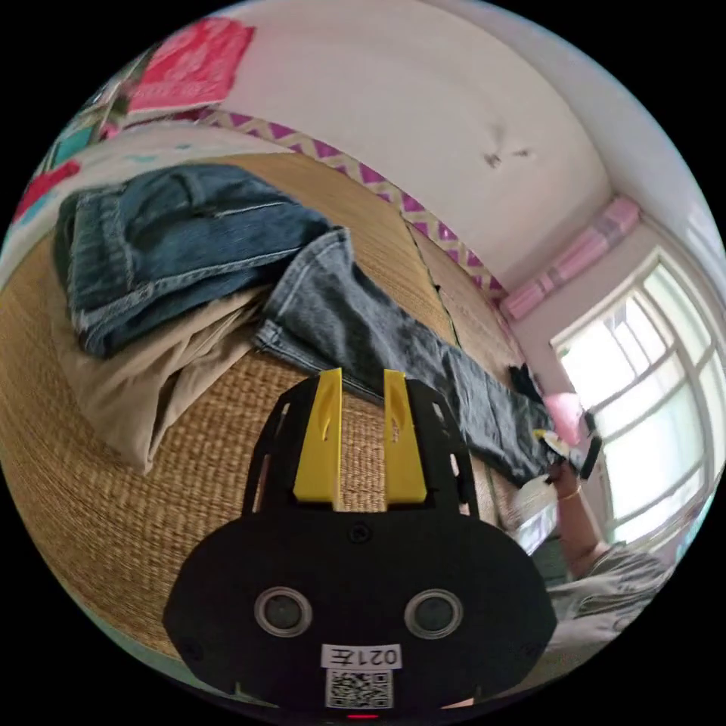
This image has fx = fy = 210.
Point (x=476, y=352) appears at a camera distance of 74.4 centimeters.
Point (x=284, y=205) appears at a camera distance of 23.3 centimeters.
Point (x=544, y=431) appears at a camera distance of 69.3 centimeters.
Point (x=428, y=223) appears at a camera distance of 174.5 centimeters.
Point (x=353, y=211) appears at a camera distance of 80.4 centimeters.
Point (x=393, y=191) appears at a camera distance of 150.2 centimeters.
